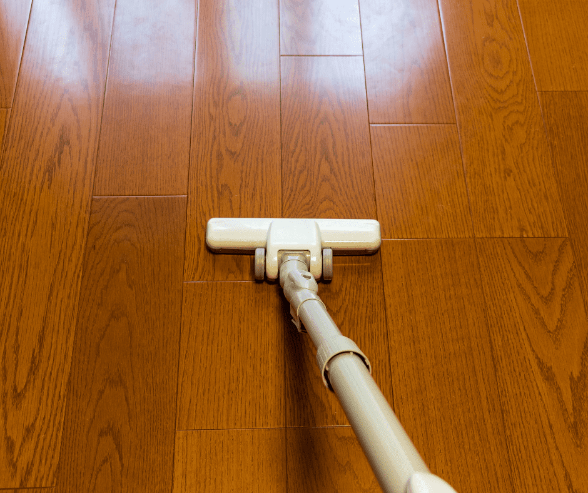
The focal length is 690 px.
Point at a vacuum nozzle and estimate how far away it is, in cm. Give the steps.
Position in the image: (293, 238)
Opposite edges: (206, 236), (380, 239)
Apparent size = sqrt((380 - 206)^2 + (239 - 236)^2) = 174 px
Physical size ≈ 27.0 cm
Depth = focal length * physical size / apparent size = 690 * 27.0 / 174 = 107.1 cm
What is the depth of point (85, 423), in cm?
101.8
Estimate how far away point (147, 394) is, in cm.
103.5
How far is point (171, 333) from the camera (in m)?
1.07
